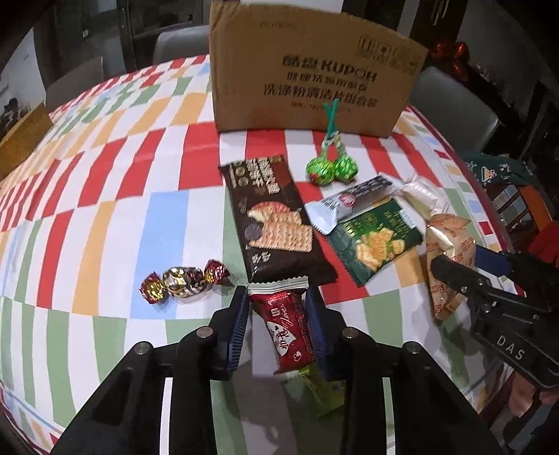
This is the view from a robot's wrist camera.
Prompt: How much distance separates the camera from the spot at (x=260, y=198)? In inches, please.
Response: That's 6.2 in.

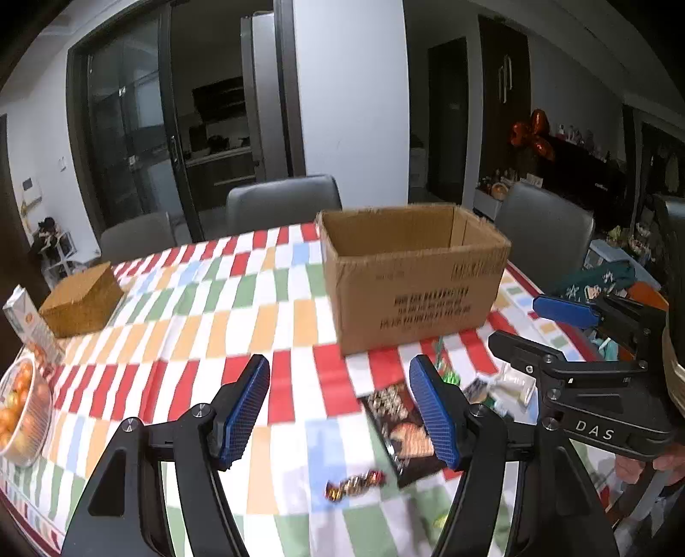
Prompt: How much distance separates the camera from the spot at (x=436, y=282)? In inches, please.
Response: That's 11.5 in.

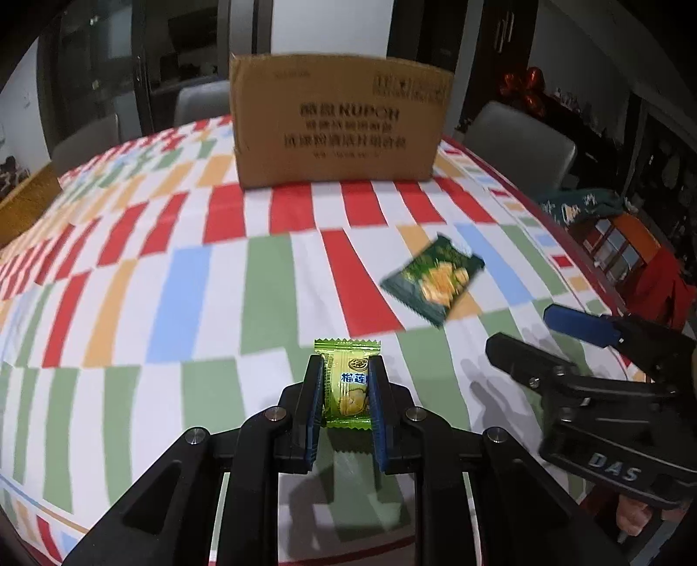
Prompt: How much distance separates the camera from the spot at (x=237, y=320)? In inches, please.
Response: That's 6.5 in.

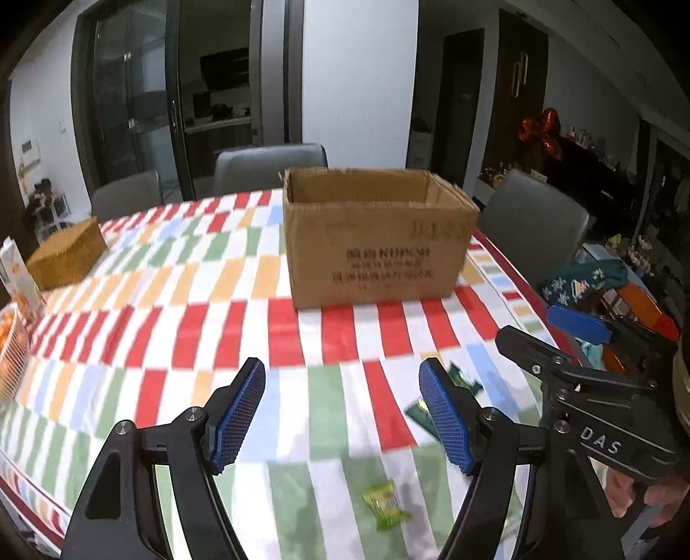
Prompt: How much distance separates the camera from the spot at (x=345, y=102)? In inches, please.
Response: That's 44.0 in.

